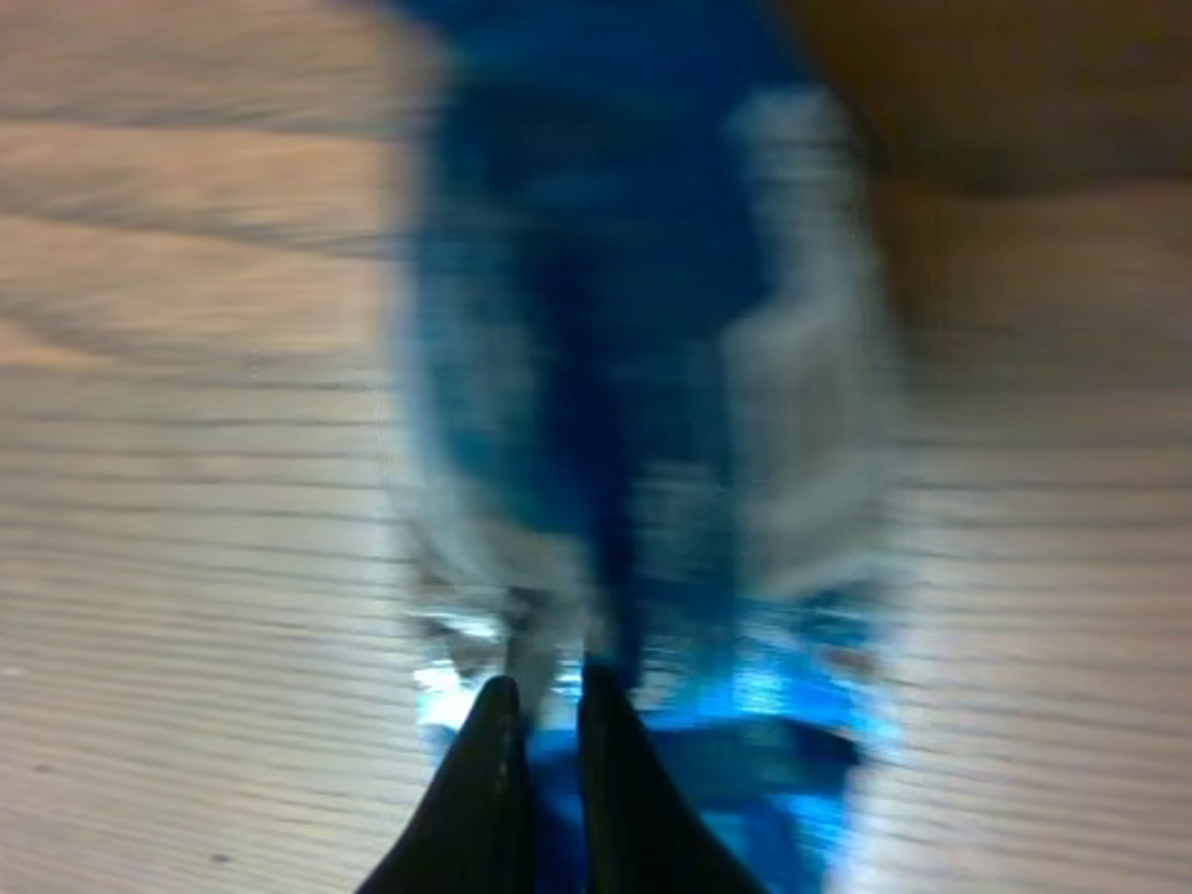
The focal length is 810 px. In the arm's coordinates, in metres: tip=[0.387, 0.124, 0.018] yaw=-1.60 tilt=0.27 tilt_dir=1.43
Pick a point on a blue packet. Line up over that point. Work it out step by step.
Blue packet: at (641, 487)
Spot straight below the gripper: (580, 599)
Offset right in the image ≈ 0.009 m
Offset up in the image ≈ 0.023 m
Image right, in the arm's axes = (cos(yaw), sin(yaw)) = (cos(-1.60), sin(-1.60)) = (-0.029, -1.000)
Image up, in the arm's axes = (-sin(yaw), cos(yaw)) = (1.000, -0.029)
Move = offset right · image right + offset up · image up = 0.009 · (-0.029, -1.000) + 0.023 · (1.000, -0.029) = (0.023, -0.010) m
Goal = tip + move = (0.387, 0.124) + (0.023, -0.010) = (0.410, 0.114) m
Length of the move = √(0.023² + (-0.010)²) = 0.025 m
Lined up to begin with (within 0.02 m)? 0.025 ≥ 0.02, so no
